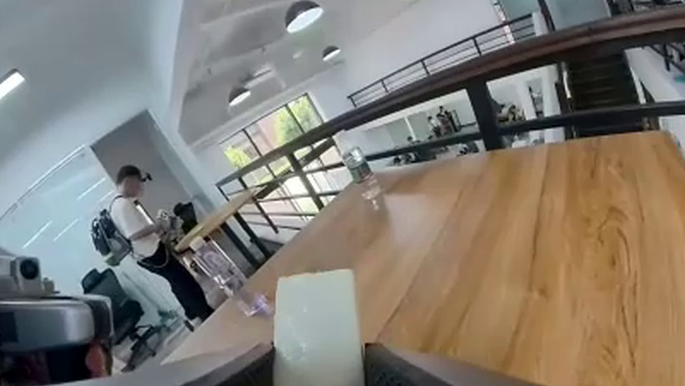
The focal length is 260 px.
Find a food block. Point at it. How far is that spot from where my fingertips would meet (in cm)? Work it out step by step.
Where the fingertips would meet: pixel (302, 343), depth ≈ 10.7 cm
Food block: pixel (321, 342), depth ≈ 10.1 cm
Ahead = object depth - fingertip depth = 10.1 - 10.7 = -0.6 cm
Right of the fingertips ≈ 0.8 cm
Down from the fingertips ≈ -0.3 cm
Distance = sqrt(ahead^2 + right^2 + down^2) = sqrt((-0.6)^2 + 0.8^2 + (-0.3)^2) = 1.0 cm
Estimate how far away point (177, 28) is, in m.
1.35
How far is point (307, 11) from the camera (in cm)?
232.2
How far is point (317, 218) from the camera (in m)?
0.90
